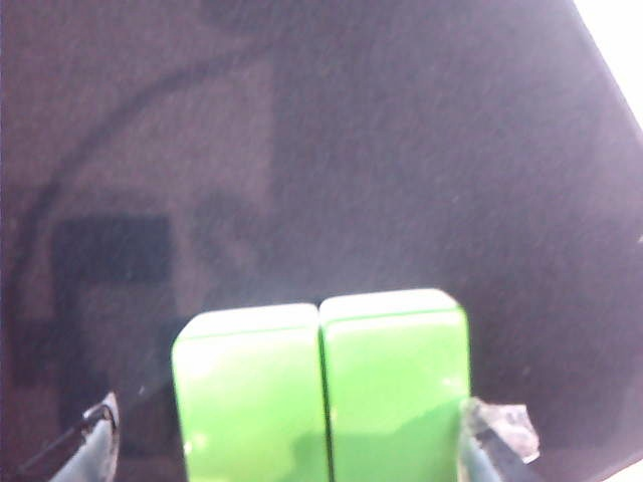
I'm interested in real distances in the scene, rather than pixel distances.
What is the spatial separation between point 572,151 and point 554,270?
31mm

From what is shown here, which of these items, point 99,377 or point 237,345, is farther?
point 99,377

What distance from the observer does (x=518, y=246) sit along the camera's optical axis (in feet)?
0.40

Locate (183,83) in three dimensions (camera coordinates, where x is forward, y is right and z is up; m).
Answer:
(0.112, -0.036, 0.039)

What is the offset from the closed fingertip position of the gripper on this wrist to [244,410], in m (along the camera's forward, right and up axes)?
(0.005, -0.009, 0.001)

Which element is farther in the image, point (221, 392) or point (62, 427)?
point (62, 427)

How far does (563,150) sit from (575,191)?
11 millimetres

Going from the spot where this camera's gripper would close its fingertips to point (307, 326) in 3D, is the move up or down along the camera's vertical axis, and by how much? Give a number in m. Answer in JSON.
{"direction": "up", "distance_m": 0.019}

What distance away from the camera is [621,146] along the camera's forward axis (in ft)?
0.39

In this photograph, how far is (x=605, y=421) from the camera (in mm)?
129

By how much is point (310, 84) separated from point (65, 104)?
6.0cm

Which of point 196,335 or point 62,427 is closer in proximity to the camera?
point 196,335

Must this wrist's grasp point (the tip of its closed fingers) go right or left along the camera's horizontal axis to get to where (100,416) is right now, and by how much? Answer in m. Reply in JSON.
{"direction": "left", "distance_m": 0.035}

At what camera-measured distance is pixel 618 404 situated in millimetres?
128

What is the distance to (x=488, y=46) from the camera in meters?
0.11

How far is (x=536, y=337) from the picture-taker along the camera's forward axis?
12.4cm

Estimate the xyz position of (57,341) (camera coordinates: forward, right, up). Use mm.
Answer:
(120, -71, -26)

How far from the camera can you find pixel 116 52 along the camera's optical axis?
0.11 metres

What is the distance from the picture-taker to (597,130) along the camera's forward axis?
0.12 metres

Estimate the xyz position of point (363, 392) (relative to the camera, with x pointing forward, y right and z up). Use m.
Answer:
(0.100, 0.007, -0.033)

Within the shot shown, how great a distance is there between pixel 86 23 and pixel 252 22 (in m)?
0.04

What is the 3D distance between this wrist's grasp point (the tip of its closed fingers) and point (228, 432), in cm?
1.4

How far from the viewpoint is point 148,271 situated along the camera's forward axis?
4.64 inches

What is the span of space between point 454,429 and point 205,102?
0.10m

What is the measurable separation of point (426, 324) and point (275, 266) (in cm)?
4.2
